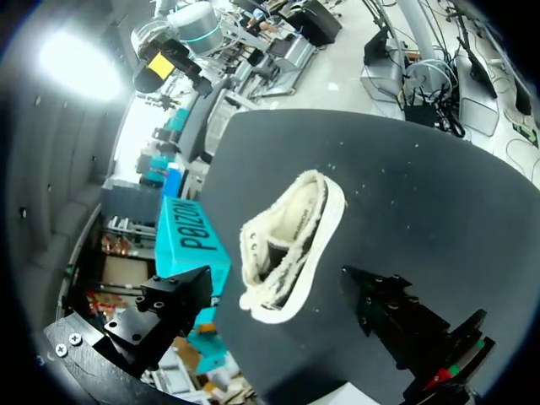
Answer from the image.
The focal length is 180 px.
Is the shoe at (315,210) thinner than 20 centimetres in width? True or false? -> true
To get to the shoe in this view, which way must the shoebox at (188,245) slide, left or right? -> right
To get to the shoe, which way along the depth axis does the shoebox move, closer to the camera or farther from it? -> closer
